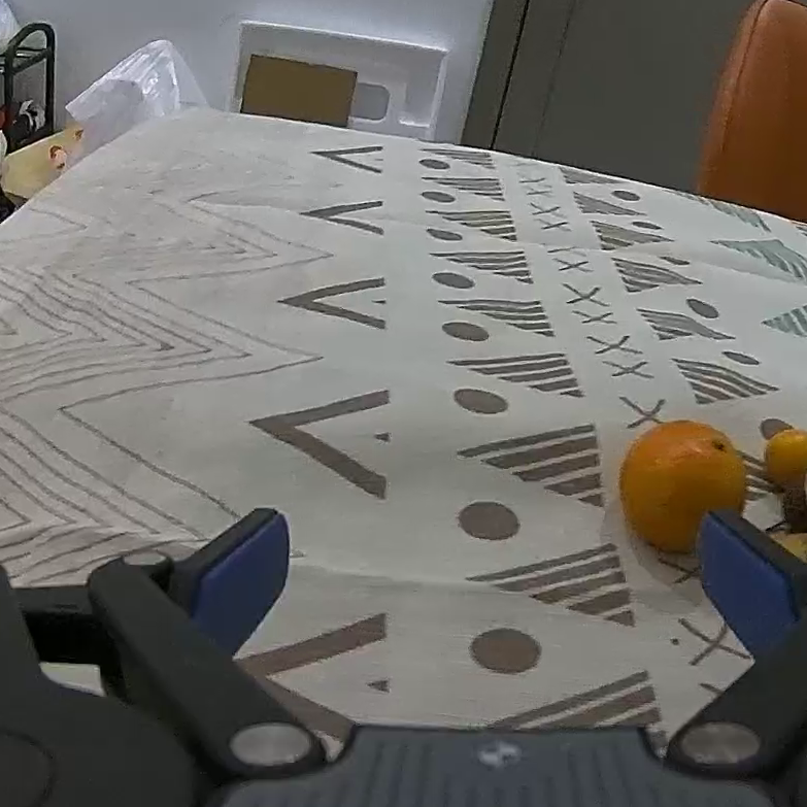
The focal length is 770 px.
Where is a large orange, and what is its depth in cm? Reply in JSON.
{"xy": [684, 470], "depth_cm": 22.2}
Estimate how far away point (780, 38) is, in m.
0.706
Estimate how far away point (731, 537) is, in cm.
12.8
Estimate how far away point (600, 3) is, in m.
1.561
